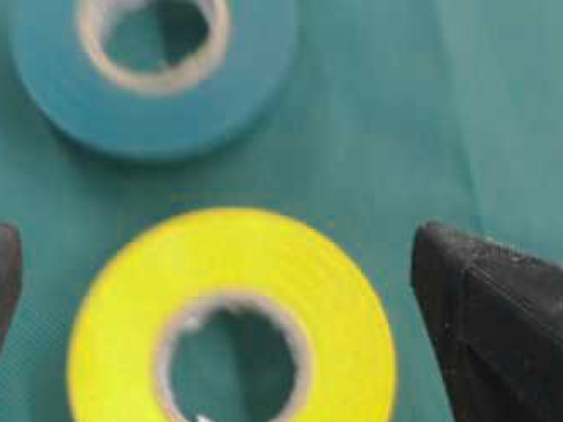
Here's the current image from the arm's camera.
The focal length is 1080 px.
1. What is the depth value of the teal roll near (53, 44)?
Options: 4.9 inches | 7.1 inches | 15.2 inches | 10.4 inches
10.4 inches
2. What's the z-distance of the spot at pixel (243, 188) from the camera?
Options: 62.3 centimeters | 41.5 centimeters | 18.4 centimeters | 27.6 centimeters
27.6 centimeters
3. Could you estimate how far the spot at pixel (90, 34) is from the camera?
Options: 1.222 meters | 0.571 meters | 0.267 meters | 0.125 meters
0.267 meters
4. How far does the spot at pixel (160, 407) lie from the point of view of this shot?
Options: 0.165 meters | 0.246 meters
0.246 meters
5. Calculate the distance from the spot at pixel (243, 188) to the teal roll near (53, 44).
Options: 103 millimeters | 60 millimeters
60 millimeters
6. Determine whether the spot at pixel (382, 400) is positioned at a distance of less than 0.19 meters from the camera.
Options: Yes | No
No
